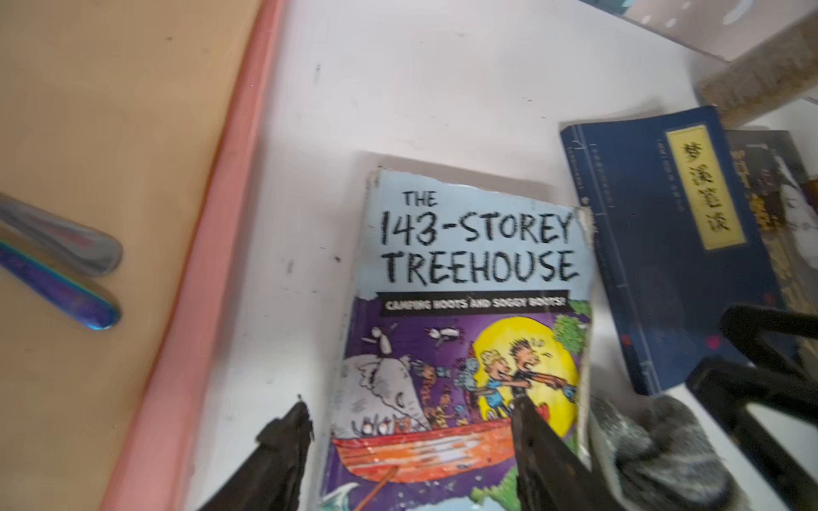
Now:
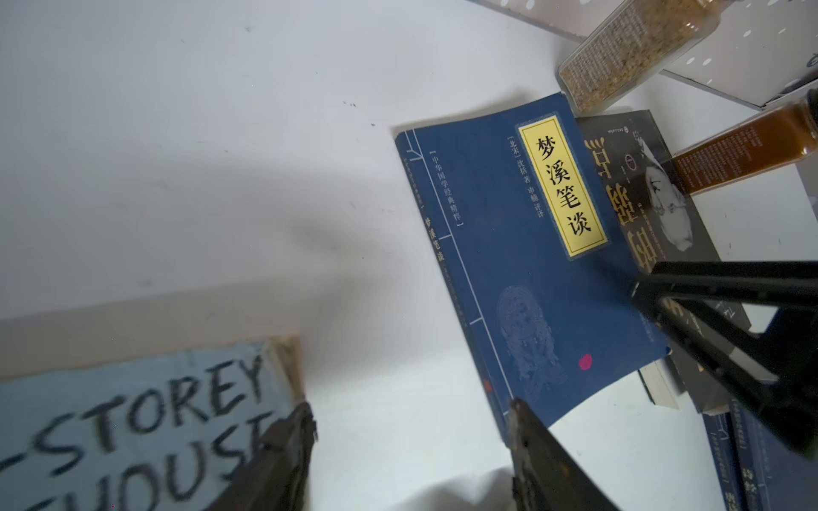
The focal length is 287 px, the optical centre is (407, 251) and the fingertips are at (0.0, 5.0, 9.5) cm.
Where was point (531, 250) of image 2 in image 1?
[672, 238]
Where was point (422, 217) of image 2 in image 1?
[579, 195]
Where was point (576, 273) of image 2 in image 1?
[712, 265]
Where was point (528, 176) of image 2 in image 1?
[673, 175]
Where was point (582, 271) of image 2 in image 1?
[718, 265]
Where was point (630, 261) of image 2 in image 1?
[766, 264]
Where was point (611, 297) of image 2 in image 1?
[742, 292]
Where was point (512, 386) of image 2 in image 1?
[649, 345]
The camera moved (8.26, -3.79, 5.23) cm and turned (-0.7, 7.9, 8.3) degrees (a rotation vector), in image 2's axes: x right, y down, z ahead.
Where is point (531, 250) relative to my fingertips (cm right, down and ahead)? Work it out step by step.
In image 1: (672, 238)
Lens distortion: small
With the camera's turn undone = (672, 238) rotated by (0.7, -7.9, -8.3) degrees = (603, 205)
Parallax in x = 603 - 531 = 72 px
Pixels from centre = 603 - 407 = 196 px
Depth = (focal length * move right - pixels from centre * move ahead) / parallax = (287 * 8.26 - 196 * 5.23) / 72 = (2370.62 - 1025.08) / 72 = 1345.54 / 72 = 18.7 cm
Right of the camera = (x - centre x) * depth / focal length = (531 - 407) * 18.7 / 287 = 8.1 cm
Down from the camera = (y - centre y) * depth / focal length = (250 - 251) * 18.7 / 287 = -0.1 cm
Offset = (right, down, depth) - fingertips = (8.1, -0.1, 18.7) - (0.0, 5.0, 9.5) = (8.1, -5.1, 9.2) cm
Would closing now pinch that exact spot? no
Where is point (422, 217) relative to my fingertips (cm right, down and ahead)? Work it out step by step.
In image 1: (579, 195)
Lens distortion: small
With the camera's turn undone = (579, 195) rotated by (0.7, -7.9, -8.3) degrees = (520, 175)
Parallax in x = 520 - 422 = 98 px
Pixels from centre = 520 - 407 = 113 px
Depth = (focal length * move right - pixels from centre * move ahead) / parallax = (287 * 8.26 - 113 * 5.23) / 98 = (2370.62 - 590.99) / 98 = 1779.63 / 98 = 18.2 cm
Right of the camera ≈ 1.0 cm
Down from the camera ≈ -2.0 cm
Offset = (right, down, depth) - fingertips = (1.0, -2.0, 18.2) - (0.0, 5.0, 9.5) = (1.0, -7.0, 8.7) cm
Would closing now pinch that exact spot? no
